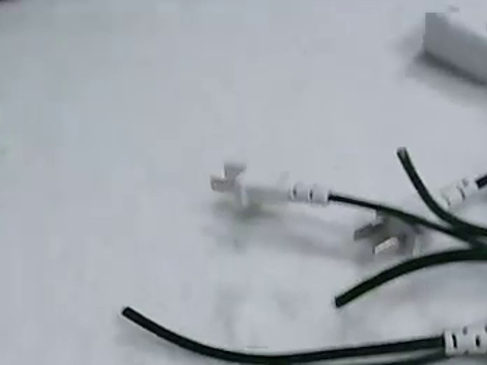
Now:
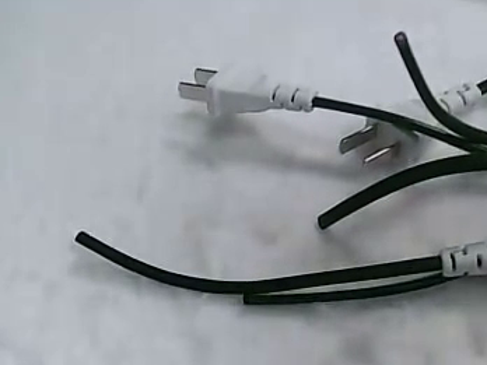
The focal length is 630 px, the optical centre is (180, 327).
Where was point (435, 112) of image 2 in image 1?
[436, 210]
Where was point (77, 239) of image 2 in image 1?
[124, 314]
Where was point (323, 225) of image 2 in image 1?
[339, 305]
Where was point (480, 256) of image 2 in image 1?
[478, 336]
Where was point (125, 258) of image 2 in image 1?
[164, 331]
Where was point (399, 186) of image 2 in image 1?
[404, 272]
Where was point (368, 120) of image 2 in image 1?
[378, 215]
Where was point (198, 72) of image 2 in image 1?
[227, 169]
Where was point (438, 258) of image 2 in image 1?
[441, 337]
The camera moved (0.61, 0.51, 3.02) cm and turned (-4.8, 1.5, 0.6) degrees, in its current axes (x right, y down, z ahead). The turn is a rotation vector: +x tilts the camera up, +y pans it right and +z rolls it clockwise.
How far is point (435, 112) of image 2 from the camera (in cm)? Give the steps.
Match in image 1: (436, 210)
Lens distortion: small
Without the rotation = (436, 210) rotated by (4.8, -1.5, -0.6) degrees = (420, 153)
Parallax in y = 153 - 112 = 41 px
Pixels from centre = 153 - 327 = -174 px
Depth = (focal length * move down - pixels from centre * move ahead) / parallax = (630 * 0.51 - (-174) * 3.02) / 41 = (321.3 - (-525.48)) / 41 = 846.78 / 41 = 20.7 cm
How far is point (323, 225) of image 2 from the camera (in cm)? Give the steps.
Match in image 1: (339, 305)
Lens distortion: small
Without the rotation = (339, 305) rotated by (4.8, -1.5, -0.6) degrees = (322, 251)
Parallax in y = 251 - 225 = 26 px
Pixels from centre = 251 - 327 = -76 px
Depth = (focal length * move down - pixels from centre * move ahead) / parallax = (630 * 0.51 - (-76) * 3.02) / 26 = (321.3 - (-229.52)) / 26 = 550.82 / 26 = 21.2 cm
